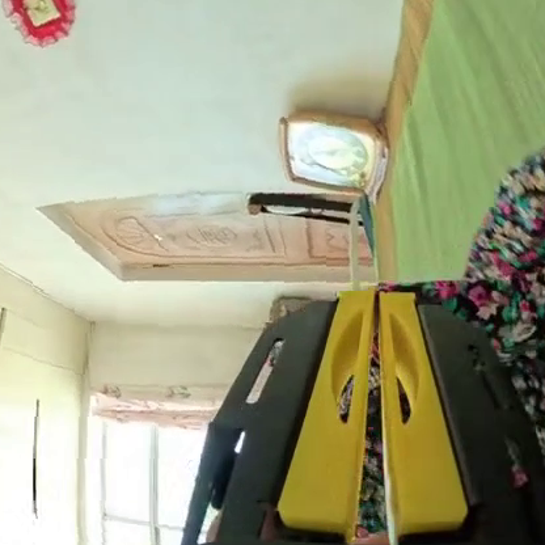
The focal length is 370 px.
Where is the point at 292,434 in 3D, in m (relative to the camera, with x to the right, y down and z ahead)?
(0.003, 0.033, 0.071)

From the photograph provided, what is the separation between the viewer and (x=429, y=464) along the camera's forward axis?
0.060 meters

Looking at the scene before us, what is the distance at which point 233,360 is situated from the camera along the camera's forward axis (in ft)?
11.238

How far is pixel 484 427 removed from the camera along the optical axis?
0.062 metres

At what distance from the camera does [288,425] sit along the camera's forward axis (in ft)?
0.240

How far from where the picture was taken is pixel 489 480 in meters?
0.053

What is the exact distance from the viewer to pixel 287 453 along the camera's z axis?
68 mm

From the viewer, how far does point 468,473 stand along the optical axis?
0.181 feet

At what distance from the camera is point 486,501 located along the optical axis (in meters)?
0.050

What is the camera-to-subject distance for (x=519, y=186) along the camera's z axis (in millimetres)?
234
